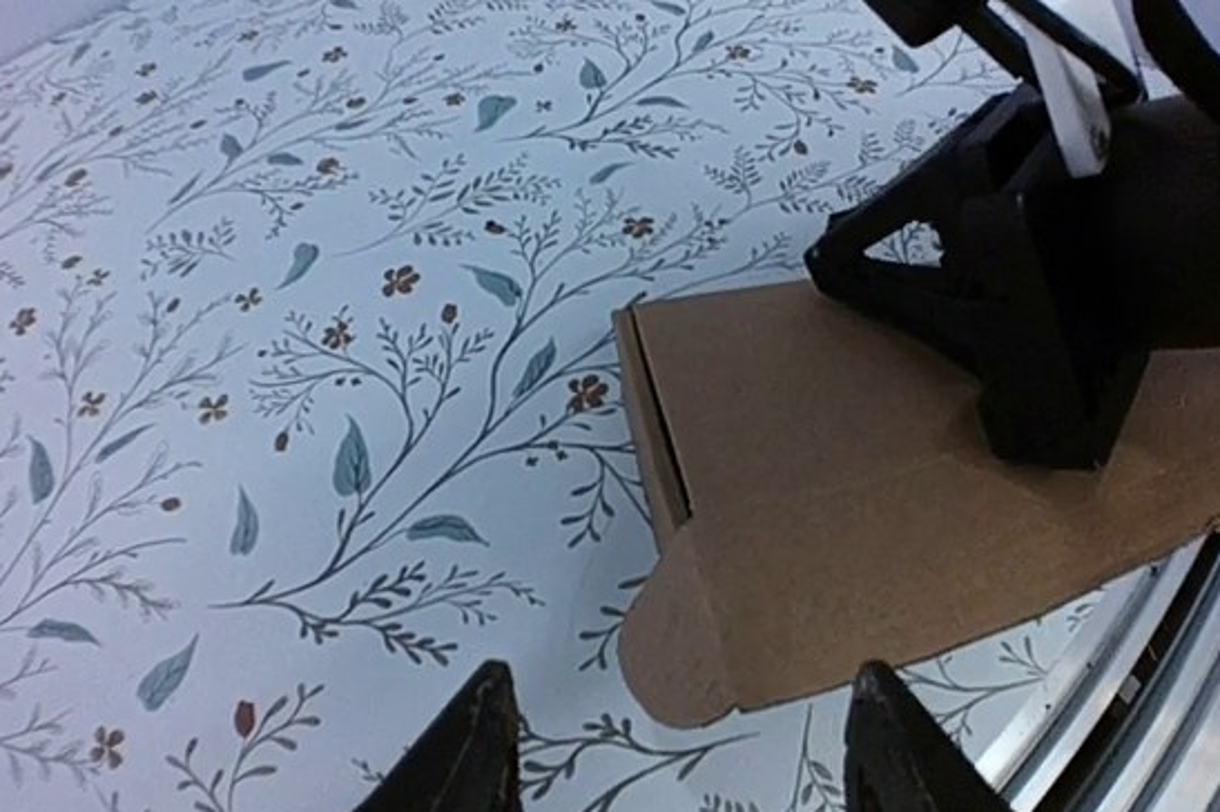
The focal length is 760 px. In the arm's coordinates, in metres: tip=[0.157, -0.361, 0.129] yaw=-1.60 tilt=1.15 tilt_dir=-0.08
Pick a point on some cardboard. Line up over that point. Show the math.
Cardboard: pixel (839, 520)
Spot straight below the gripper: (639, 784)
Offset right in the image ~ 0.037 m
Offset up in the image ~ 0.047 m
Image right, in the arm's axes = (cos(yaw), sin(yaw)) = (cos(-1.60), sin(-1.60)) = (-0.029, -1.000)
Image up, in the arm's axes = (-sin(yaw), cos(yaw)) = (1.000, -0.029)
Move = offset right * image right + offset up * image up = 0.037 * (-0.029, -1.000) + 0.047 * (1.000, -0.029) = (0.046, -0.038) m
Goal = tip + move = (0.157, -0.361) + (0.046, -0.038) = (0.203, -0.399) m
Distance to move = sqrt(0.046**2 + (-0.038)**2) = 0.060 m
Lined up to begin with (within 0.02 m)? 0.060 >= 0.02, so no
